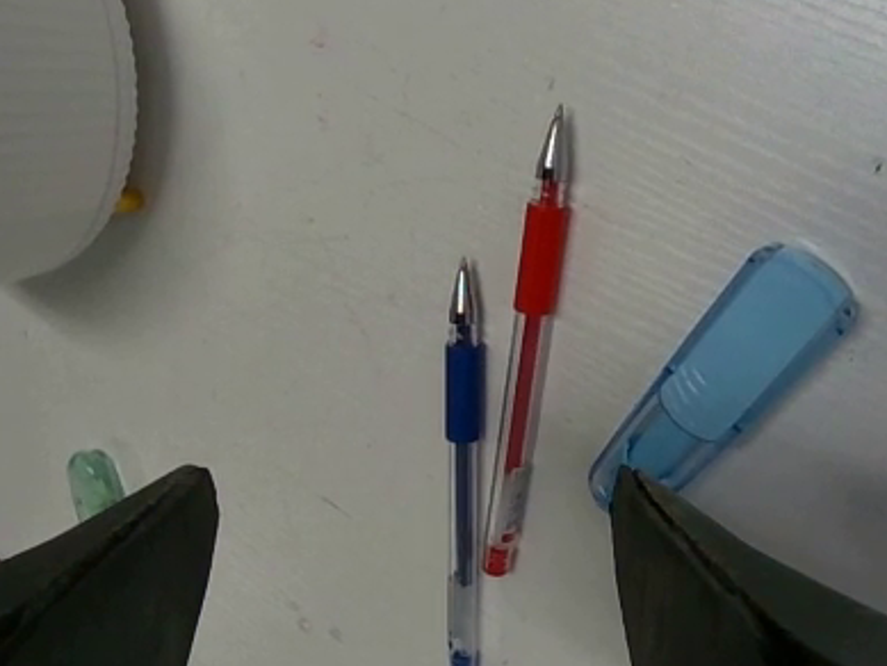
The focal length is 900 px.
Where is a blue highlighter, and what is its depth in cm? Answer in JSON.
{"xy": [785, 306], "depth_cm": 20.1}
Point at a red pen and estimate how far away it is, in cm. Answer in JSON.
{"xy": [548, 215], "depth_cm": 23.2}
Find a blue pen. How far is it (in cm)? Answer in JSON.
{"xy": [461, 354], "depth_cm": 25.8}
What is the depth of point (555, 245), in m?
0.235
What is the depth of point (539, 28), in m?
0.228
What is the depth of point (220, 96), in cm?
29.1
